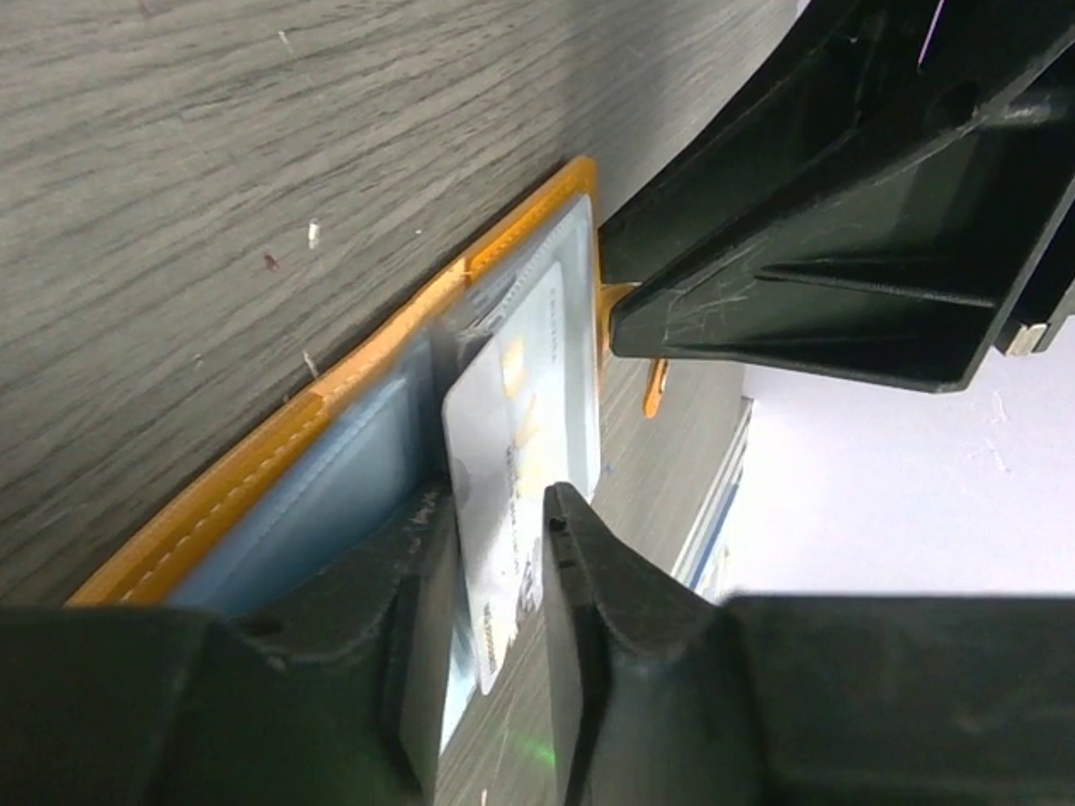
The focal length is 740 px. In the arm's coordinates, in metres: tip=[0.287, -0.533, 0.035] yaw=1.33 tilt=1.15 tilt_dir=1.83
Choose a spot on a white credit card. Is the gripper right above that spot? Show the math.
White credit card: pixel (504, 407)
Going straight down, the gripper lands at: (486, 488)
Gap right in the picture ≈ 0.010 m
Gap up in the picture ≈ 0.015 m
Picture right, in the arm's axes = (cos(yaw), sin(yaw)) = (cos(1.33), sin(1.33)) = (0.238, 0.971)
Picture up, in the arm's axes = (-sin(yaw), cos(yaw)) = (-0.971, 0.238)
Move = gap right × picture right + gap up × picture up = 0.010 × (0.238, 0.971) + 0.015 × (-0.971, 0.238) = (-0.012, 0.013) m
Target = tip + move = (0.287, -0.533) + (-0.012, 0.013) = (0.275, -0.520) m
Length of the move = √((-0.012)² + 0.013²) = 0.018 m
Lined up (within 0.02 m)? 0.018 < 0.02, so yes
